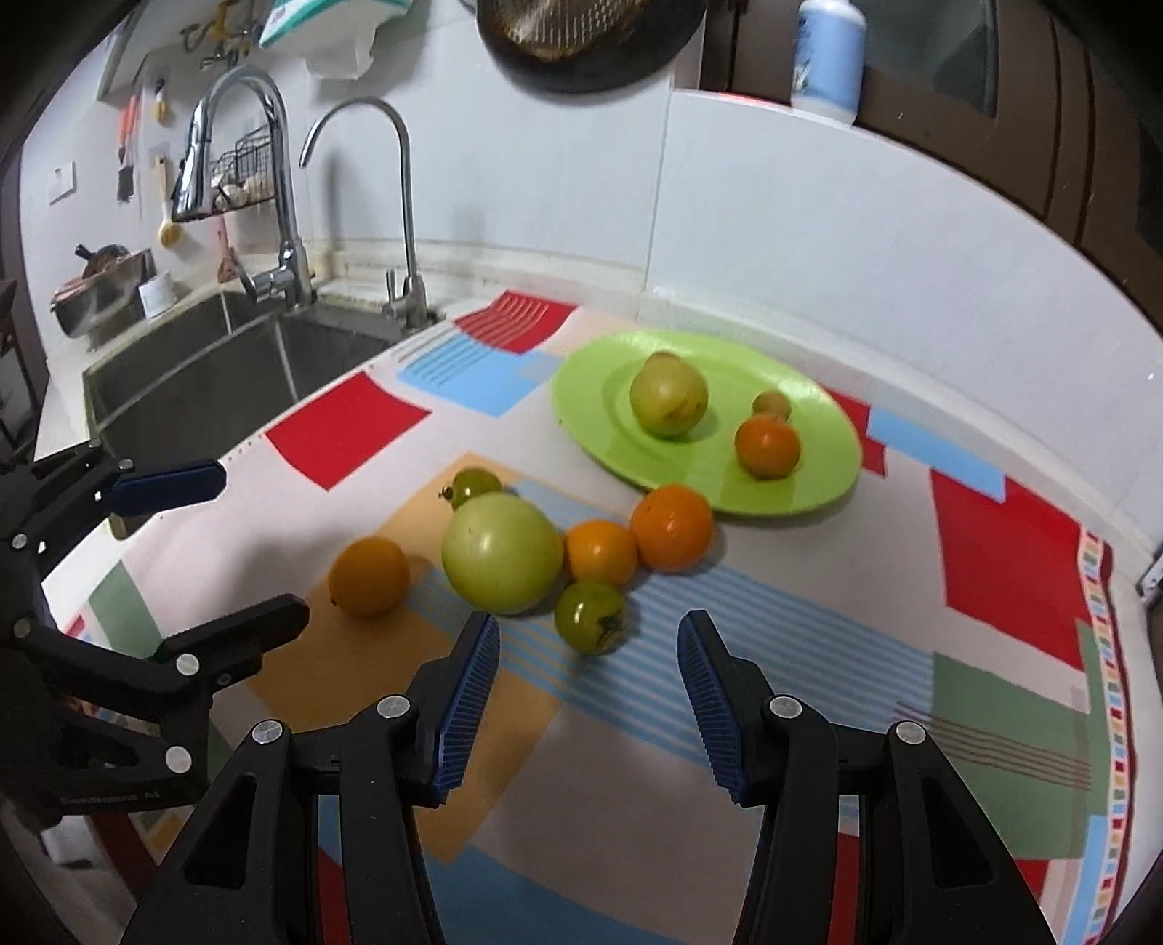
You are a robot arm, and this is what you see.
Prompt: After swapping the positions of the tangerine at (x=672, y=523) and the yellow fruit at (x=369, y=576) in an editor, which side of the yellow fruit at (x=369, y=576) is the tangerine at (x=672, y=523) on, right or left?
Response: Left.

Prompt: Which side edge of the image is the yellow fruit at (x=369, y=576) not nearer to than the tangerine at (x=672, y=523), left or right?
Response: Right.

